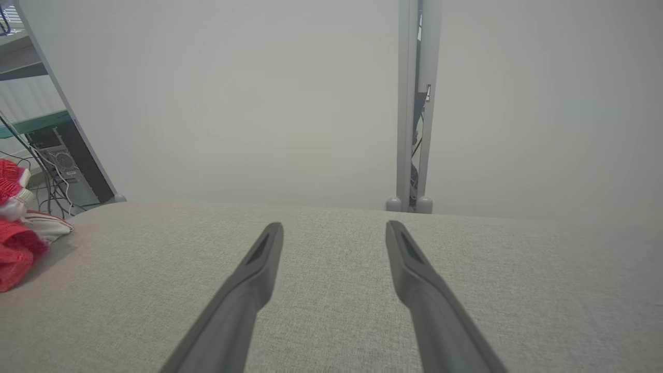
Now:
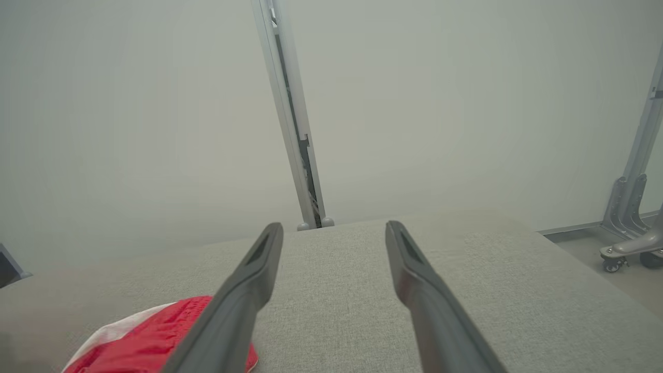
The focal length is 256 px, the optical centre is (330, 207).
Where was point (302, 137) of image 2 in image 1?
[422, 88]
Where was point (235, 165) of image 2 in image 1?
[331, 115]
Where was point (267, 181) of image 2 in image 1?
[364, 140]
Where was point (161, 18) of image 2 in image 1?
out of view
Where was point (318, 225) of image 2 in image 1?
[412, 203]
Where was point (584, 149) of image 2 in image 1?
out of view
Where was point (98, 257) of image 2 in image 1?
[182, 192]
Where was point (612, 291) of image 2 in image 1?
out of view
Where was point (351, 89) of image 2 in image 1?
[512, 23]
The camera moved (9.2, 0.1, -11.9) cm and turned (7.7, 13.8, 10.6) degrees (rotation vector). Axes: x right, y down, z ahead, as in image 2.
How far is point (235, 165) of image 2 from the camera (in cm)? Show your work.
Match in image 1: (331, 115)
Lens distortion: small
Corrected for the turn = (331, 115) rotated by (-7.7, -13.8, -10.6) degrees = (256, 157)
Shift in x = 256 - 235 = 21 px
Pixels from centre = 256 - 330 = -74 px
Depth = (focal length * move right - pixels from centre * move ahead) / shift = (256 * 9.2 - (-74) * (-11.9)) / 21 = (2355.2 - 880.6) / 21 = 1474.6 / 21 = 70.2 cm
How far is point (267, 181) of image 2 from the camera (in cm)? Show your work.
Match in image 1: (364, 140)
Lens distortion: small
Corrected for the turn = (364, 140) rotated by (-7.7, -13.8, -10.6) degrees = (293, 176)
Shift in x = 293 - 267 = 26 px
Pixels from centre = 293 - 330 = -37 px
Depth = (focal length * move right - pixels from centre * move ahead) / shift = (256 * 9.2 - (-37) * (-11.9)) / 26 = (2355.2 - 440.3) / 26 = 1914.9 / 26 = 73.7 cm
